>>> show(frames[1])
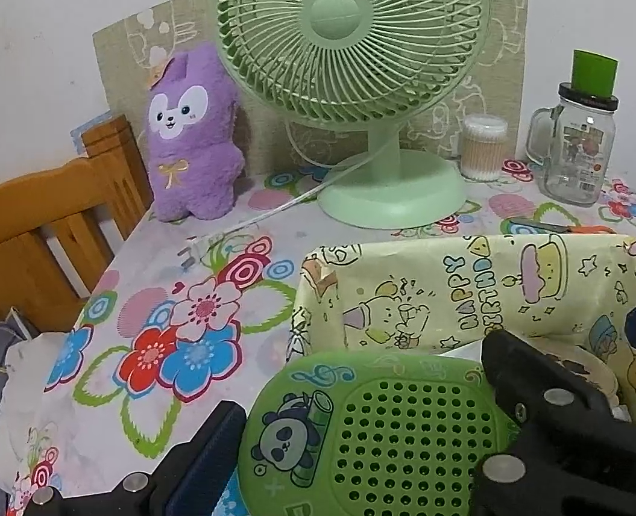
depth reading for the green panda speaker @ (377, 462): 9.4 centimetres.
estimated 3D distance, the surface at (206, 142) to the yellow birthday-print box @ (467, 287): 34.8 centimetres.
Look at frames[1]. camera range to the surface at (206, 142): 41.5 centimetres.
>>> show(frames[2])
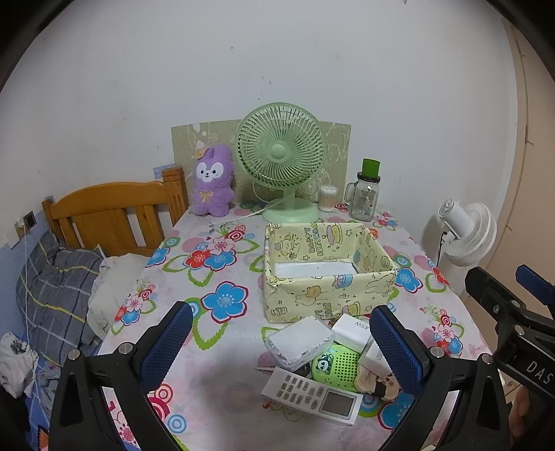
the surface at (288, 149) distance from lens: 43.8 centimetres.
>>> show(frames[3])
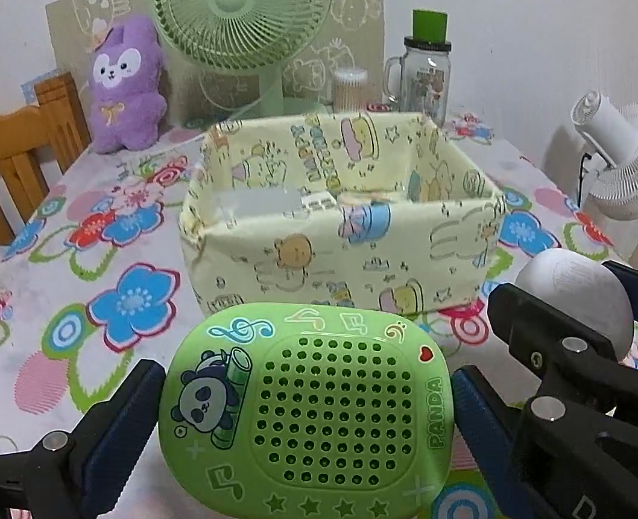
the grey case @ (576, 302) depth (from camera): 10.3 centimetres.
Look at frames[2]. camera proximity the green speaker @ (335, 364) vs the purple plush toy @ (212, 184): The green speaker.
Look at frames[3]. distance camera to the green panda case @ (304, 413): 10.3 centimetres.
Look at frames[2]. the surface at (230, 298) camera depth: 37.0 centimetres.
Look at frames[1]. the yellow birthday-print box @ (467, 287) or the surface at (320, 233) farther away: The surface at (320, 233).
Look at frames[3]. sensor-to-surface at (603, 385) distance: 6.0 centimetres.
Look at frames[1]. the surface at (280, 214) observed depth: 43.1 centimetres.
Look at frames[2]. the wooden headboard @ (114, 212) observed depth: 68.7 centimetres.
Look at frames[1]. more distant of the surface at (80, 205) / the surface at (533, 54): The surface at (80, 205).
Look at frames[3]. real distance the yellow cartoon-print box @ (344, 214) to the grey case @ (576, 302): 12.4 centimetres.
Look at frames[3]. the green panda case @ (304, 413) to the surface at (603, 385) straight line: 8.1 centimetres.
